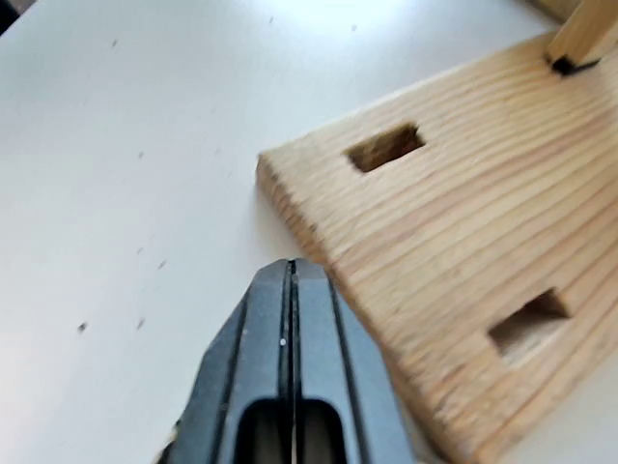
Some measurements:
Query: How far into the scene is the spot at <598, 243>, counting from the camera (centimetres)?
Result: 10.7 cm
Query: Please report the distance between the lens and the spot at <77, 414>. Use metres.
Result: 0.096 m
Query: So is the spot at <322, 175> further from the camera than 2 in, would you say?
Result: Yep
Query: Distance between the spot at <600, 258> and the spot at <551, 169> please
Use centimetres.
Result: 3.8 cm
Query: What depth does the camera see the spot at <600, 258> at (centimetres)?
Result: 10.5 cm
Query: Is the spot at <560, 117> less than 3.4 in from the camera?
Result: Nope
